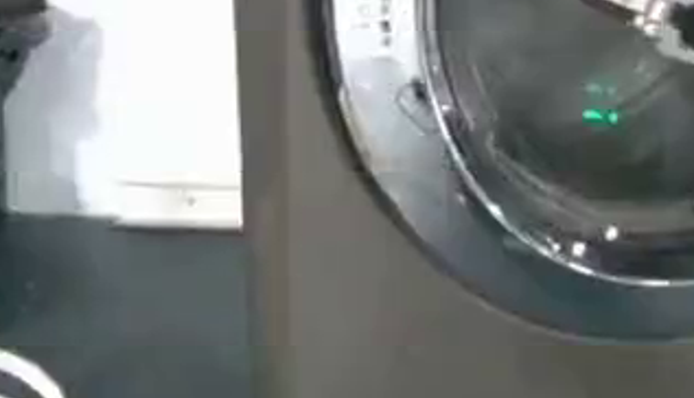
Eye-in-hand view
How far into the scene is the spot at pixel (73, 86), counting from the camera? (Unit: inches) 51.2 inches
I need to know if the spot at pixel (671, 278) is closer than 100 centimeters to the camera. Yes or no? yes
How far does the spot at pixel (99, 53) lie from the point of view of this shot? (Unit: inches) 50.3 inches
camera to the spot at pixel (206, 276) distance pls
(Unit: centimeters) 122.1 centimeters
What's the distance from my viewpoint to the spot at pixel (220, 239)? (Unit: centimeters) 134.3 centimeters
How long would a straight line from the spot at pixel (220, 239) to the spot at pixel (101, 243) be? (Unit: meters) 0.191 meters
